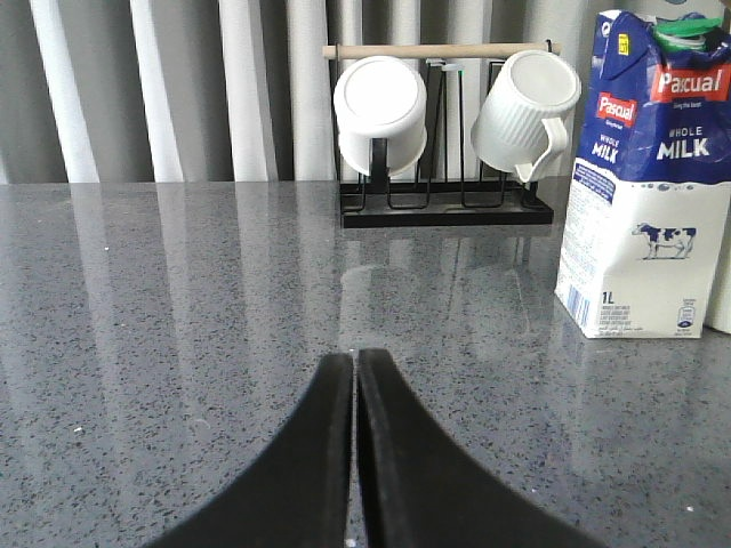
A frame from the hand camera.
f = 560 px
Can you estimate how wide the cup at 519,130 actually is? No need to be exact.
85 millimetres
